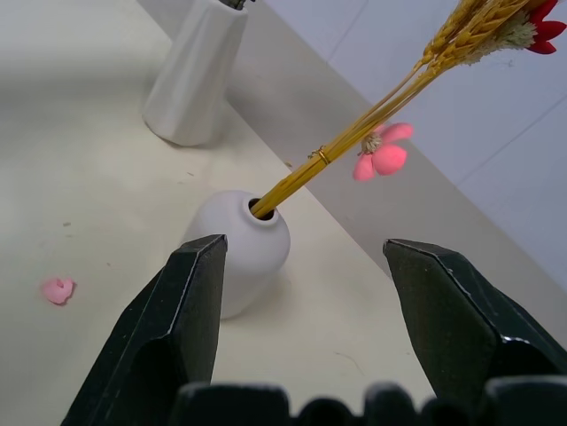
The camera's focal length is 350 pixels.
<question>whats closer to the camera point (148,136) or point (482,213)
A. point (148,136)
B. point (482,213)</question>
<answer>A. point (148,136)</answer>
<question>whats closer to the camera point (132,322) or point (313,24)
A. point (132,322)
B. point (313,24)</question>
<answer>A. point (132,322)</answer>
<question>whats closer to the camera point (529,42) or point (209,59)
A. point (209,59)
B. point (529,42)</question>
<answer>B. point (529,42)</answer>
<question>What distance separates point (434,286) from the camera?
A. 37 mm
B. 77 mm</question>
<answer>B. 77 mm</answer>
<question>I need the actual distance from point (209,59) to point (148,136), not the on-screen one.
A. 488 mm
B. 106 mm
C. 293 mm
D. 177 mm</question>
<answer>B. 106 mm</answer>
